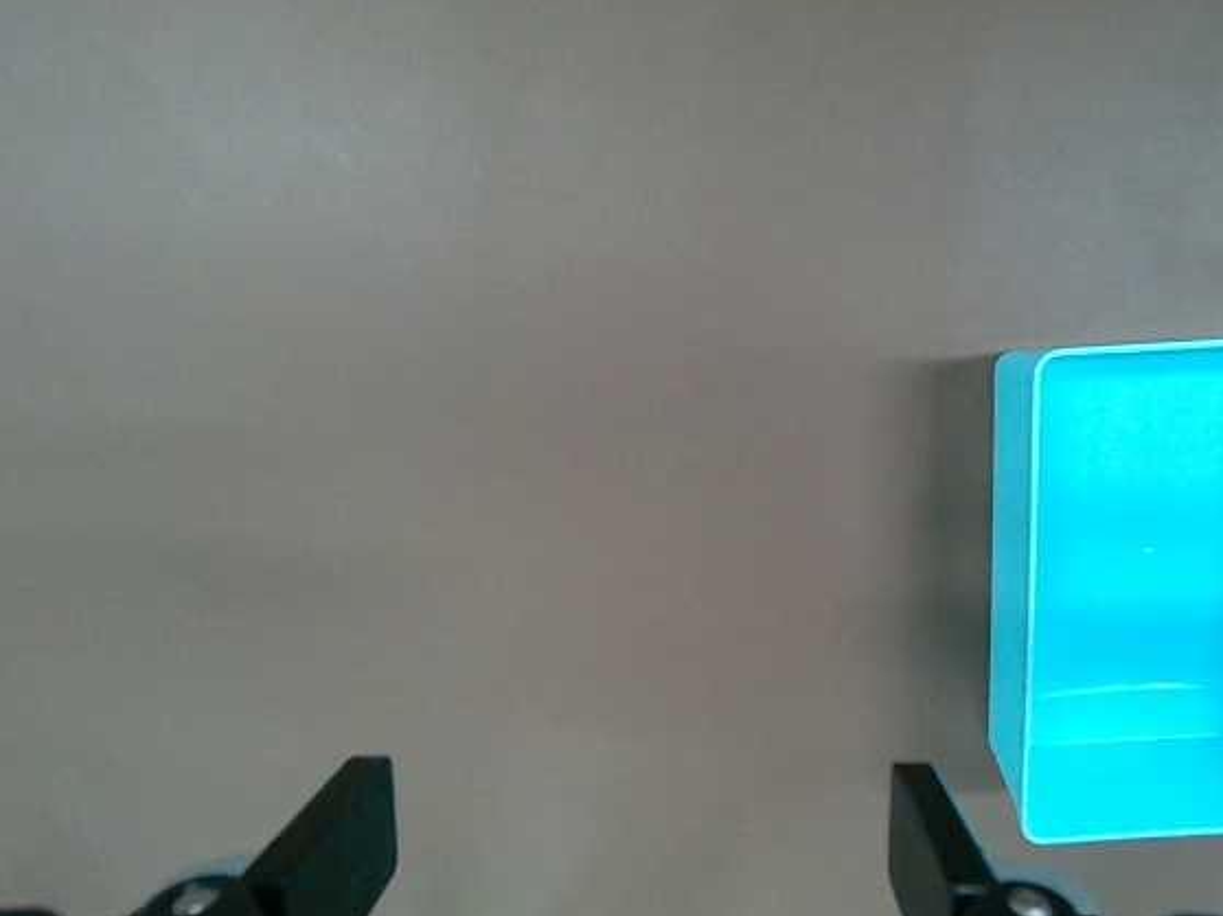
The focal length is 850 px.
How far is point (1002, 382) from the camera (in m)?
0.562
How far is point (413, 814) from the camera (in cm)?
66.4
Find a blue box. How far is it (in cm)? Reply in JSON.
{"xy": [1195, 656], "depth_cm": 62.7}
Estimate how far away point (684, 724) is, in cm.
64.4
